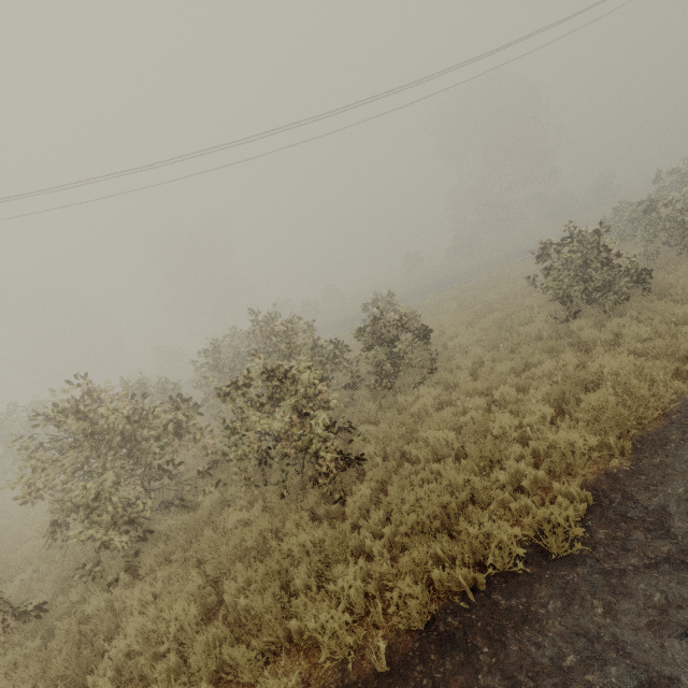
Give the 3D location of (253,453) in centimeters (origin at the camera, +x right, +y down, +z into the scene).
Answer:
(-178, 214, 674)

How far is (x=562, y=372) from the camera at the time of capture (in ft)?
25.6

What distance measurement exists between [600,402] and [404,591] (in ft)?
14.5

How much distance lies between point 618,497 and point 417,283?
1232 inches

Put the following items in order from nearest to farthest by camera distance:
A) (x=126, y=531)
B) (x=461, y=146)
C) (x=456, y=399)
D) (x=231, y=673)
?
(x=231, y=673), (x=126, y=531), (x=456, y=399), (x=461, y=146)

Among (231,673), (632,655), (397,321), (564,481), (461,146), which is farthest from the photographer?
(461,146)

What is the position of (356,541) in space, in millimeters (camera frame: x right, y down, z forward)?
(192, 3071, 5355)

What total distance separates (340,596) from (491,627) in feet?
5.95

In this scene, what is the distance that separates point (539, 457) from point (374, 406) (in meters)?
4.11

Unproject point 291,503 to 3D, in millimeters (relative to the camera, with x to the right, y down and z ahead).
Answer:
(-1027, 3145, 6777)

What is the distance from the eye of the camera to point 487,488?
5297mm

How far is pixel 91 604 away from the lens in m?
5.72

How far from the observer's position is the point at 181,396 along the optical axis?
324 inches

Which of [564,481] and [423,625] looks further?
[564,481]

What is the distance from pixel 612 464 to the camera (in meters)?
5.20

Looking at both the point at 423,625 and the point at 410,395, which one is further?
the point at 410,395

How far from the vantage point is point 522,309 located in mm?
12945

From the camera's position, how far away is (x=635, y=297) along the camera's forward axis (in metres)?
10.3

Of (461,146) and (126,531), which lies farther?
(461,146)

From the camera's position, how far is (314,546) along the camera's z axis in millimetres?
5520

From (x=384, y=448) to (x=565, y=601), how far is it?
3929mm

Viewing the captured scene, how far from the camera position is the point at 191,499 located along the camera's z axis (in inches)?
320
